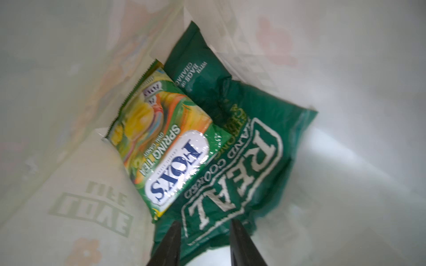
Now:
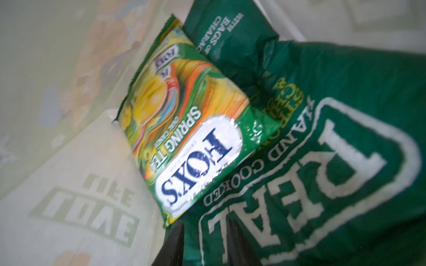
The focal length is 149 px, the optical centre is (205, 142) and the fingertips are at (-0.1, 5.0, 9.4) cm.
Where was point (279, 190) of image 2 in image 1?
[233, 175]
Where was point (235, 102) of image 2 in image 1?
[202, 121]
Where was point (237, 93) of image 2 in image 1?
[204, 115]
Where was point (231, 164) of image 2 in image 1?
[203, 163]
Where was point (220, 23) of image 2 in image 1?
[191, 67]
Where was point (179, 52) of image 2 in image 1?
[162, 87]
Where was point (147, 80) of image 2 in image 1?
[137, 105]
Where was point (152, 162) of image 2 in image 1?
[142, 168]
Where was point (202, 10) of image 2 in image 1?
[178, 57]
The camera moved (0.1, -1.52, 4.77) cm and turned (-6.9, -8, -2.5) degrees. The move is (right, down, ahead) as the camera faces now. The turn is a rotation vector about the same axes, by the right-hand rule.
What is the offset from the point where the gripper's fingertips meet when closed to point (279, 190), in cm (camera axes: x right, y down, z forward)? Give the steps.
Same point in image 1: (233, 175)
Lens distortion: small
Corrected for the turn = (233, 175) rotated by (6.9, 8, 2.5) degrees = (253, 159)
Parallax in y = 159 - 190 = -31 px
Pixels from centre = 159 - 142 = 17 px
Depth = (focal length * move down - pixels from centre * move ahead) / parallax = (149 * (-1.52) - 17 * 4.77) / (-31) = (-226.48 - 81.09) / (-31) = -307.57 / (-31) = 9.9 cm
Right of the camera ~ 4.9 cm
Down from the camera ~ 3.0 cm
Offset = (right, down, depth) - fingertips = (4.9, 3.0, 9.9) - (-0.1, 5.0, 9.4) = (5.0, -2.0, 0.5) cm
Between the fingers? no
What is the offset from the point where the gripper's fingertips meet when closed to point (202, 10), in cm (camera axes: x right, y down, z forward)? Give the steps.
Same point in image 1: (178, 57)
Lens distortion: small
Corrected for the turn = (178, 57) rotated by (6.9, 8, 2.5) degrees = (202, 32)
Parallax in y = 32 - 10 = 22 px
Pixels from centre = 32 - 142 = -110 px
Depth = (focal length * move down - pixels from centre * move ahead) / parallax = (149 * (-1.52) - (-110) * 4.77) / 22 = (-226.48 - (-524.7)) / 22 = 298.22 / 22 = 13.6 cm
Right of the camera ~ -0.3 cm
Down from the camera ~ -11.3 cm
Offset = (right, down, depth) - fingertips = (-0.3, -11.3, 13.6) - (-0.1, 5.0, 9.4) = (-0.2, -16.3, 4.2) cm
Between the fingers? no
